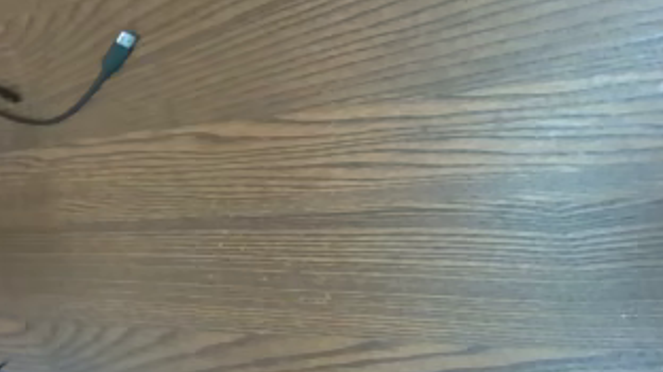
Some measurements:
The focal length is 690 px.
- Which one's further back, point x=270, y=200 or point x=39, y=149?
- Point x=39, y=149.
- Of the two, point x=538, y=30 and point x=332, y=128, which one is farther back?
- Point x=332, y=128.
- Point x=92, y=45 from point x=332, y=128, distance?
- 24.3 centimetres.
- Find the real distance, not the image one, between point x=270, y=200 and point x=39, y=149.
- 25.4 centimetres.
